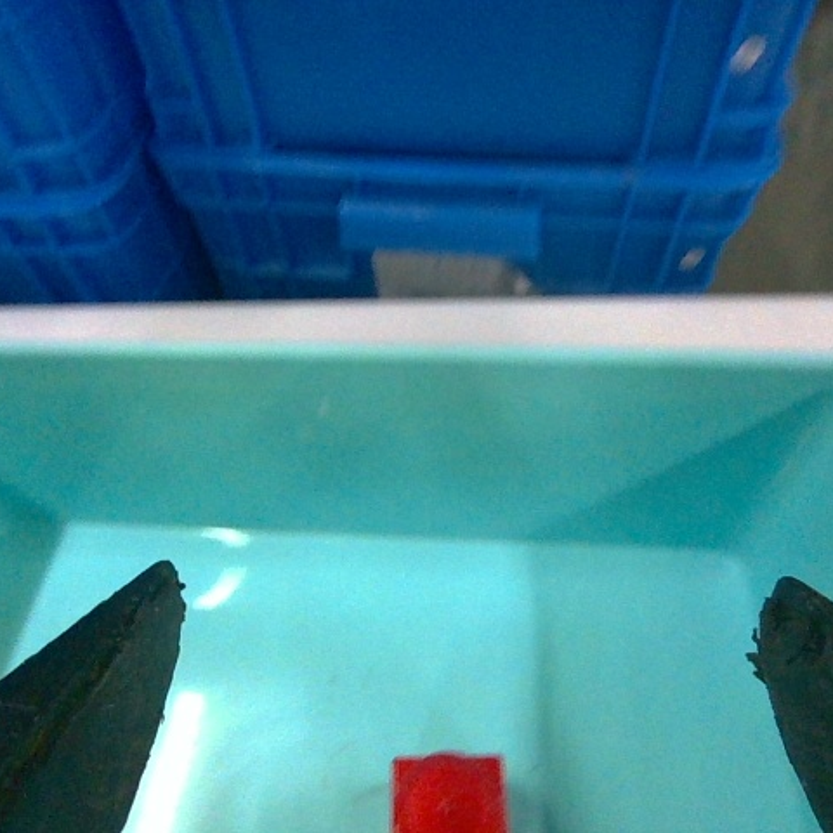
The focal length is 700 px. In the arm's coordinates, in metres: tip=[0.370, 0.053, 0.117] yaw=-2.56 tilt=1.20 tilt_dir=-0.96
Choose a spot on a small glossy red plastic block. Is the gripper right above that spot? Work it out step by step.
Small glossy red plastic block: pixel (448, 790)
Spot straight below the gripper: (476, 776)
Gap right in the picture ≈ -0.008 m
Gap up in the picture ≈ -0.004 m
Picture right, in the arm's axes = (cos(yaw), sin(yaw)) = (cos(-2.56), sin(-2.56)) = (-0.836, -0.549)
Picture up, in the arm's axes = (-sin(yaw), cos(yaw)) = (0.549, -0.836)
Move = gap right × picture right + gap up × picture up = -0.008 × (-0.836, -0.549) + (-0.004) × (0.549, -0.836) = (0.004, 0.008) m
Target = tip + move = (0.370, 0.053) + (0.004, 0.008) = (0.374, 0.061) m
Distance to move = √(0.004² + 0.008²) = 0.009 m
Lined up (within 0.02 m)? 0.009 < 0.02, so yes
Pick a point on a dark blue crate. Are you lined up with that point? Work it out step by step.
Dark blue crate: pixel (294, 226)
Spot straight below the gripper: (476, 776)
Gap right in the picture ≈ -0.089 m
Gap up in the picture ≈ 0.283 m
Picture right, in the arm's axes = (cos(yaw), sin(yaw)) = (cos(-2.56), sin(-2.56)) = (-0.836, -0.549)
Picture up, in the arm's axes = (-sin(yaw), cos(yaw)) = (0.549, -0.836)
Move = gap right × picture right + gap up × picture up = -0.089 × (-0.836, -0.549) + 0.283 × (0.549, -0.836) = (0.230, -0.188) m
Target = tip + move = (0.370, 0.053) + (0.230, -0.188) = (0.600, -0.135) m
Distance to move = √(0.230² + (-0.188)²) = 0.297 m
Lined up (within 0.02 m)? 0.297 ≥ 0.02, so no
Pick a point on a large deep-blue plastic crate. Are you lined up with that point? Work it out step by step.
Large deep-blue plastic crate: pixel (552, 68)
Spot straight below the gripper: (476, 776)
Gap right in the picture ≈ 0.045 m
Gap up in the picture ≈ 0.271 m
Picture right, in the arm's axes = (cos(yaw), sin(yaw)) = (cos(-2.56), sin(-2.56)) = (-0.836, -0.549)
Picture up, in the arm's axes = (-sin(yaw), cos(yaw)) = (0.549, -0.836)
Move = gap right × picture right + gap up × picture up = 0.045 × (-0.836, -0.549) + 0.271 × (0.549, -0.836) = (0.111, -0.251) m
Target = tip + move = (0.370, 0.053) + (0.111, -0.251) = (0.481, -0.198) m
Distance to move = √(0.111² + (-0.251)²) = 0.274 m
Lined up (within 0.02 m)? 0.274 ≥ 0.02, so no
